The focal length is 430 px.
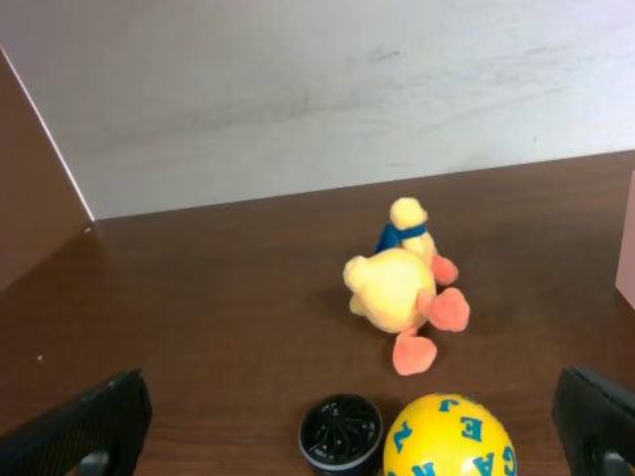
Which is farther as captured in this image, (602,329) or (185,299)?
(185,299)

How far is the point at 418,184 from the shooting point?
0.59 m

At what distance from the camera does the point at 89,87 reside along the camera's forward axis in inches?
25.44

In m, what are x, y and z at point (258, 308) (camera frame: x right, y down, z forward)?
(-0.056, 0.069, 0.427)

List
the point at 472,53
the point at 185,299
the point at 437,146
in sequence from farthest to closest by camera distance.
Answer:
the point at 437,146 → the point at 472,53 → the point at 185,299

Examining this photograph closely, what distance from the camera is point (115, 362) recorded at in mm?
407

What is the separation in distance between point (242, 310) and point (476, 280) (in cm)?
22.7

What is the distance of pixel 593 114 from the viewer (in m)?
0.53

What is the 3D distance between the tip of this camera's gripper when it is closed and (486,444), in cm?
14.4

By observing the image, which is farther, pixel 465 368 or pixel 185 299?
pixel 185 299

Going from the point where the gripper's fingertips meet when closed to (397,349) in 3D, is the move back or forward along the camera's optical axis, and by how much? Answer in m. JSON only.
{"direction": "forward", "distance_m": 0.222}

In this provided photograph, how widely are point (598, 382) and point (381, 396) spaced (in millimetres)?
238

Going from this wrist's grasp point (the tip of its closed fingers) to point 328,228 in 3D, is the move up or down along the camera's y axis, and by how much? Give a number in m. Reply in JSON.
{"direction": "up", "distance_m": 0.046}

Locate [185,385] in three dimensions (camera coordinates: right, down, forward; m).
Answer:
(-0.106, 0.120, 0.357)

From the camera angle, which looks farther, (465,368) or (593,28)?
(593,28)

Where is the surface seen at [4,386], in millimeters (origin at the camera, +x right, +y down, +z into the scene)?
(-286, 137, 417)

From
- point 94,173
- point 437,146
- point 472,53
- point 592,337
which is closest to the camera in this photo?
point 592,337

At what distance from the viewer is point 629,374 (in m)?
0.26

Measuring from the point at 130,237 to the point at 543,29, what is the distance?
628 millimetres

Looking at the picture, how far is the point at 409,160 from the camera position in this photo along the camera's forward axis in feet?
1.99

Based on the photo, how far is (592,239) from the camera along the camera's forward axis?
393 millimetres

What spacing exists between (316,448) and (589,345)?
0.667 ft

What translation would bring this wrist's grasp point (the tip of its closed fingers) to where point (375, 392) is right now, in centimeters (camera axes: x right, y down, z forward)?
(3.4, 7.6, 20.8)

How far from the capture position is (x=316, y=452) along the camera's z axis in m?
0.25

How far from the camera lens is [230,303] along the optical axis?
0.45 m

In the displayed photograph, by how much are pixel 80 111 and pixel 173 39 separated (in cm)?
19.7

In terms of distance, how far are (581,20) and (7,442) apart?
2.030ft
